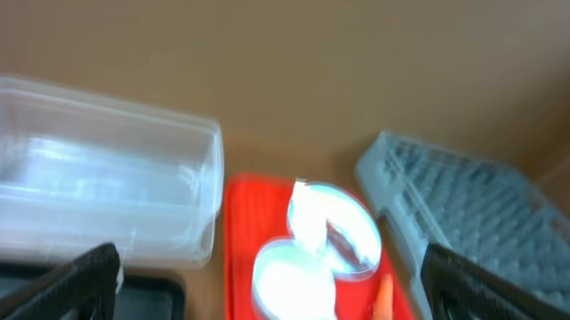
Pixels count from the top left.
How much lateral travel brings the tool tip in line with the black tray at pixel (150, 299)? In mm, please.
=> 149 to the left
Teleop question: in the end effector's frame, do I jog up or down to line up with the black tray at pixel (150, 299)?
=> down
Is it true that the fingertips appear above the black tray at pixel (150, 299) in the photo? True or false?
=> true
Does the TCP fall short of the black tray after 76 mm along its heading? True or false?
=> true
